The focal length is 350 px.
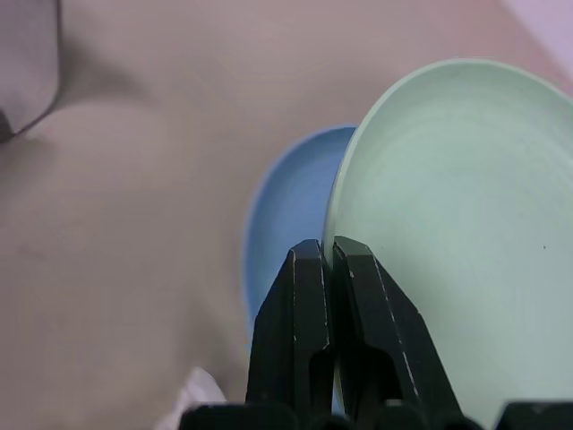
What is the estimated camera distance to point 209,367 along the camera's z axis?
157 mm

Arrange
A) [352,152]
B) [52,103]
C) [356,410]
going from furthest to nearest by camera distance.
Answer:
[52,103]
[352,152]
[356,410]

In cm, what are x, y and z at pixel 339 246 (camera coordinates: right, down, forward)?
(1.4, 0.8, 8.6)

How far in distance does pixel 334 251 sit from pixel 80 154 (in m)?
0.141

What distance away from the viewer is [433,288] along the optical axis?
13.0cm

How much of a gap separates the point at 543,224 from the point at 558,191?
18mm

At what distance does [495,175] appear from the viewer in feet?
0.513

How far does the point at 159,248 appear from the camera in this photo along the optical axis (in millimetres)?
168

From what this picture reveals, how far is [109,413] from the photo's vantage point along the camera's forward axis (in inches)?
5.32

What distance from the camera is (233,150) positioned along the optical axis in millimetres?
209

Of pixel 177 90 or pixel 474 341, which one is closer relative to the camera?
pixel 474 341

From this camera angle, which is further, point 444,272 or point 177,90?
point 177,90

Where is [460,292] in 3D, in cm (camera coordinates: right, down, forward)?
(6.8, 2.9, 13.4)

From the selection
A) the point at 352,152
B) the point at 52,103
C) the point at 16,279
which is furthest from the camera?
the point at 52,103

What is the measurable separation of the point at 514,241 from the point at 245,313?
0.412ft

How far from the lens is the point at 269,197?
7.44 inches

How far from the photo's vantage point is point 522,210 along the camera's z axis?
157 mm

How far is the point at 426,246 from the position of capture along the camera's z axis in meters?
0.132

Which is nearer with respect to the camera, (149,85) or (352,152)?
(352,152)

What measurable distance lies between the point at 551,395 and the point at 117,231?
0.189 metres

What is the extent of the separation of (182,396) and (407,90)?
0.496 ft

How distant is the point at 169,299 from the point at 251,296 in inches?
1.46

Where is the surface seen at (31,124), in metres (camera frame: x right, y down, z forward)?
(-0.118, -0.043, 0.164)
